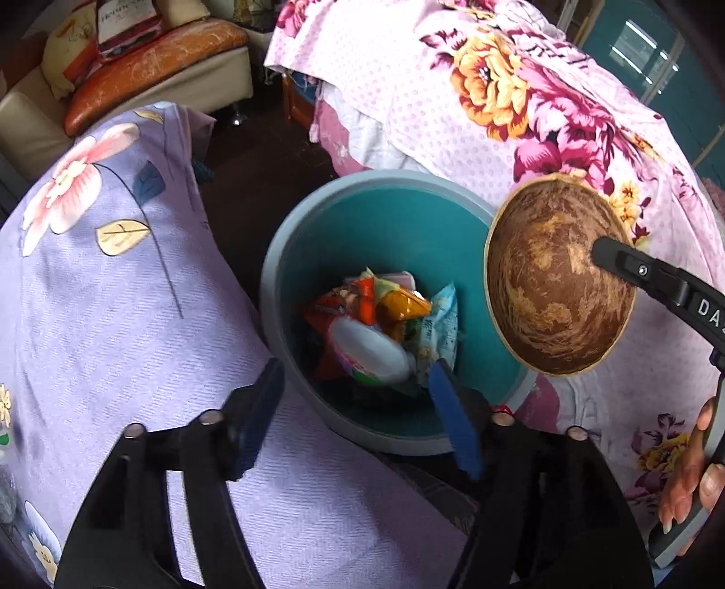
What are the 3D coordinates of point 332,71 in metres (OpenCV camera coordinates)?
(-0.034, -0.344, 0.325)

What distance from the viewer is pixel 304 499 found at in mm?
97

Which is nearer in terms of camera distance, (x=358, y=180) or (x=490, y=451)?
(x=490, y=451)

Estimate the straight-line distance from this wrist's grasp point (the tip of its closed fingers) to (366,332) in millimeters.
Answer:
105

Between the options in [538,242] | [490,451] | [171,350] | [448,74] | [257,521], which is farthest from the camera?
[448,74]

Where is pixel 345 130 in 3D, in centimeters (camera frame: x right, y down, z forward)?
(-1.6, -29.0, 43.0)

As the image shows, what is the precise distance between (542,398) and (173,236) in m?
0.550

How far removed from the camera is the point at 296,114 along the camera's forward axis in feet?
2.100

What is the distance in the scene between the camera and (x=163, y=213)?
0.142 meters

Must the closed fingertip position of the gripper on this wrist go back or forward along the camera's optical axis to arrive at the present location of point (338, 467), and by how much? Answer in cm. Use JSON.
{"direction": "back", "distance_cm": 1.9}

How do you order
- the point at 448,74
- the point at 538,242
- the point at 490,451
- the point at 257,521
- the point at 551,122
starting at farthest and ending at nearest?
the point at 448,74 > the point at 551,122 > the point at 538,242 > the point at 257,521 > the point at 490,451

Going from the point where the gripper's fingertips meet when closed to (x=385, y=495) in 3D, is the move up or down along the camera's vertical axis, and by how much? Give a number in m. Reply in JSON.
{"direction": "down", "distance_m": 0.068}

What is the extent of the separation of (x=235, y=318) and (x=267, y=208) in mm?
720

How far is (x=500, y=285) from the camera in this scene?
0.417 ft

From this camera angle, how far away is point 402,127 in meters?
0.307

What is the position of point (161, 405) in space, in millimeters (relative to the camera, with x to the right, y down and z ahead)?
(-94, 53, 103)

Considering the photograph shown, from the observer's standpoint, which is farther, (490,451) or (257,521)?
(257,521)

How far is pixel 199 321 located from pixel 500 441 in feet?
0.441

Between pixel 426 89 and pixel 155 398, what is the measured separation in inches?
14.54

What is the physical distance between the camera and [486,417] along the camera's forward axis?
72 mm

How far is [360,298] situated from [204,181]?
39.2cm

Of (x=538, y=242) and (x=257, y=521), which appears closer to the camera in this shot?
(x=257, y=521)

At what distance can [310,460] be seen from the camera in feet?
0.353

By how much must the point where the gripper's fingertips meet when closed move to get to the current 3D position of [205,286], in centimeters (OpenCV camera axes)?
(-7.8, -3.9, 0.1)

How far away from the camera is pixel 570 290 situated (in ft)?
0.426

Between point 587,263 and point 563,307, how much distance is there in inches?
1.26

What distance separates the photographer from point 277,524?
0.091 meters
